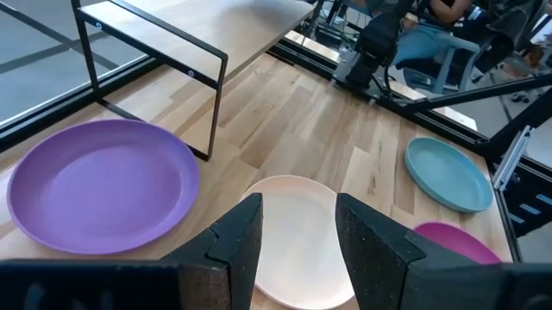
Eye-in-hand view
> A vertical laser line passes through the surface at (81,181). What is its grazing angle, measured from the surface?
88°
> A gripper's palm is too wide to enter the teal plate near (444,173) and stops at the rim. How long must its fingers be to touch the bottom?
1.6 cm
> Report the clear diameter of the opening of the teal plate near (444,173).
17.8 cm
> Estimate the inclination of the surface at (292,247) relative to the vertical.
89°
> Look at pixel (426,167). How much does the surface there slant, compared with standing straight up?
89°
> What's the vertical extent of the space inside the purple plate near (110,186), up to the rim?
2.4 cm
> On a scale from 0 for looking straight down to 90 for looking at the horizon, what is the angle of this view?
46°
